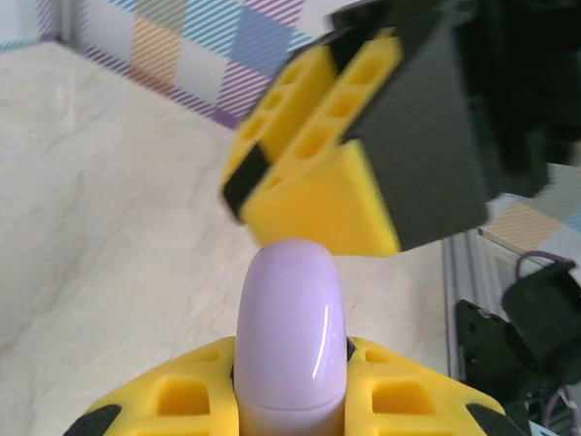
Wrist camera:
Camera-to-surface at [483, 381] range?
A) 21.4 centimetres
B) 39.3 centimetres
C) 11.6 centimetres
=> B
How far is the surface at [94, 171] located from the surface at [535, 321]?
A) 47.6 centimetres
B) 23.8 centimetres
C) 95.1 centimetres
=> A
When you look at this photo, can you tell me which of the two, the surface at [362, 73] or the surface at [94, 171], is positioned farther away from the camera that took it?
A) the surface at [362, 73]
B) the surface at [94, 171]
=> B
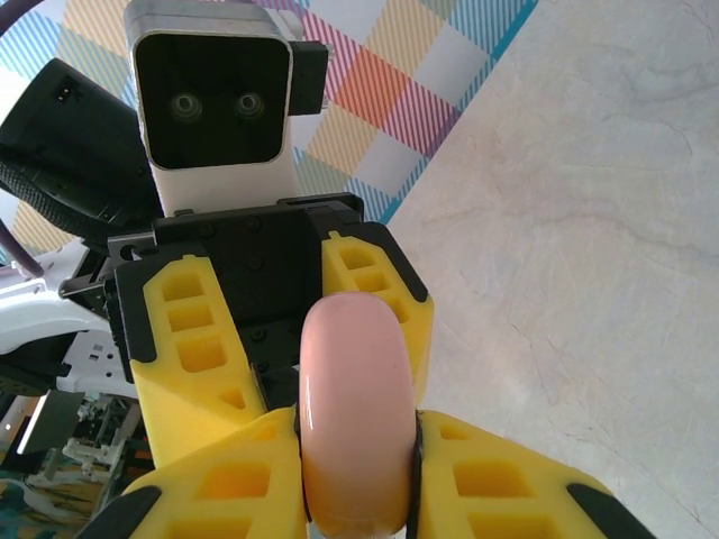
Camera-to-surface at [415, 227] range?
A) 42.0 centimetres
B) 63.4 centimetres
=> B
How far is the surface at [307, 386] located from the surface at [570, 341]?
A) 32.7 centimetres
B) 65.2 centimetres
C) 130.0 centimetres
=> A
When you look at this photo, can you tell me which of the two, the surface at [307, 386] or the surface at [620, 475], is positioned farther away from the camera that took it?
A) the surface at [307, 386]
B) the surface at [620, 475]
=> B
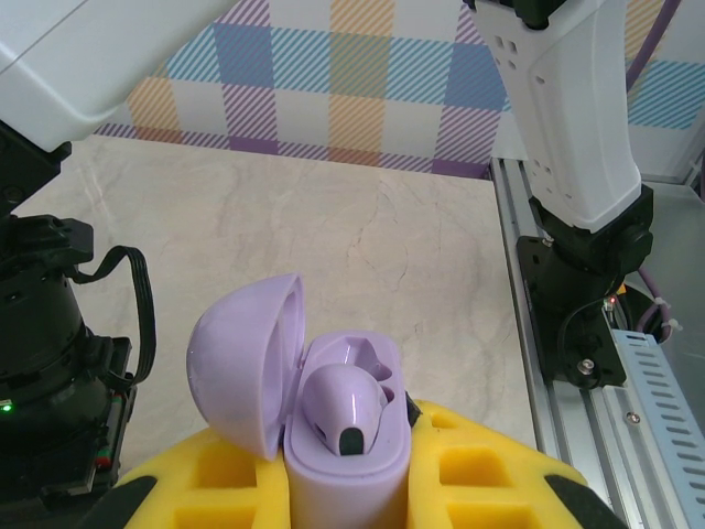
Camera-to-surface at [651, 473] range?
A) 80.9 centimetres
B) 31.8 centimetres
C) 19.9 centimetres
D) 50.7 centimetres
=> B
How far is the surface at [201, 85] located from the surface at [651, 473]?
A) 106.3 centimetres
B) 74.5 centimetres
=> B
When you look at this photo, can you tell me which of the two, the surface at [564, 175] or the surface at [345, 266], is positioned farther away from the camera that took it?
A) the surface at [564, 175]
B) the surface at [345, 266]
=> B
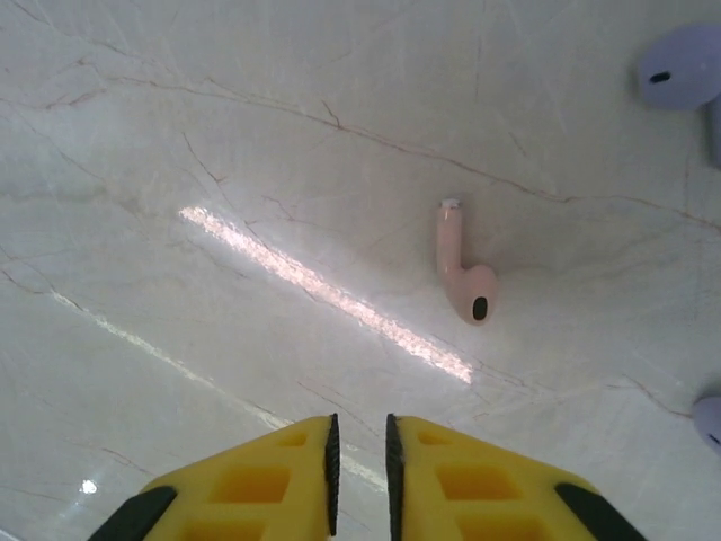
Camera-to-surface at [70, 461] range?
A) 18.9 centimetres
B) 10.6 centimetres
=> A
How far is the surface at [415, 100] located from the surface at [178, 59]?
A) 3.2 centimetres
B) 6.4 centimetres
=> B
